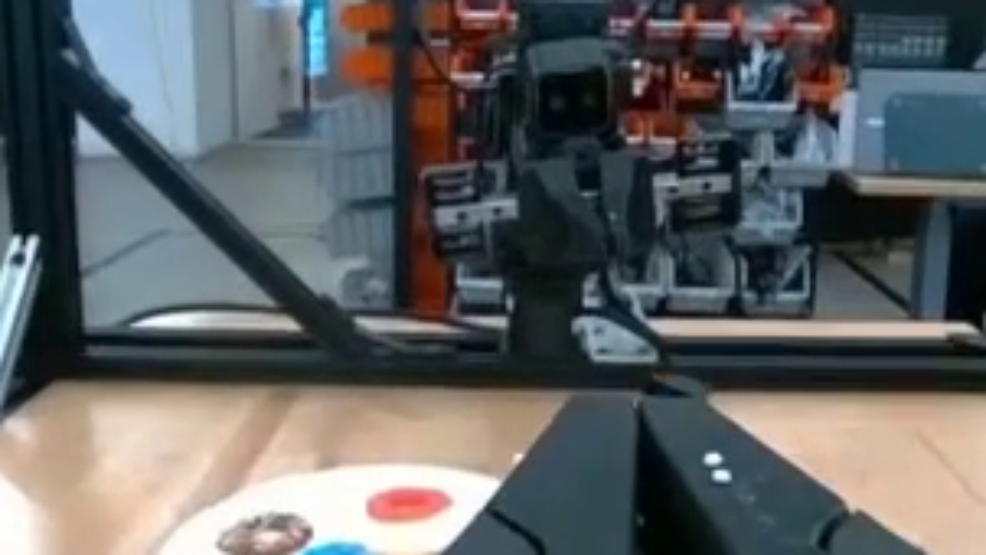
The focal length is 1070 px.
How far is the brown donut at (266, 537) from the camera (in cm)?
49.9
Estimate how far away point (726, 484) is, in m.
0.077
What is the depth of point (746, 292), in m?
2.329
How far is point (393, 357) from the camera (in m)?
0.773
